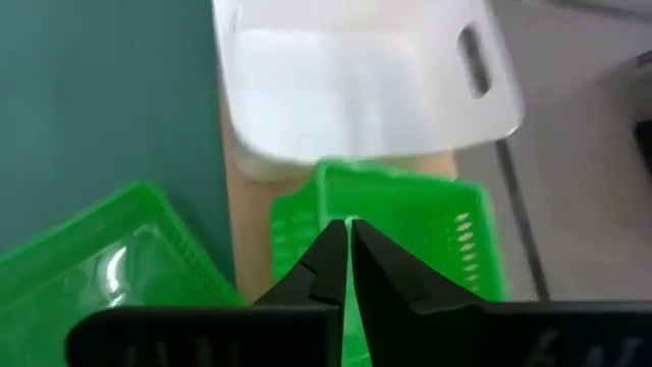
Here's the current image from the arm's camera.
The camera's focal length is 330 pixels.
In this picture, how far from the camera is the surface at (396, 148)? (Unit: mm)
Roughly 300 mm from the viewpoint.
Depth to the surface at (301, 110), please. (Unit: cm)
About 28.4 cm.
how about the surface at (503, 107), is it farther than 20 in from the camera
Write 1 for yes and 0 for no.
0
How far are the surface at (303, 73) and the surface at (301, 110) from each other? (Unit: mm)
Best guess: 35 mm.
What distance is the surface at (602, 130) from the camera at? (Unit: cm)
Close to 171.3 cm.
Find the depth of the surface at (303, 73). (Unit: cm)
Roughly 29.3 cm from the viewpoint.
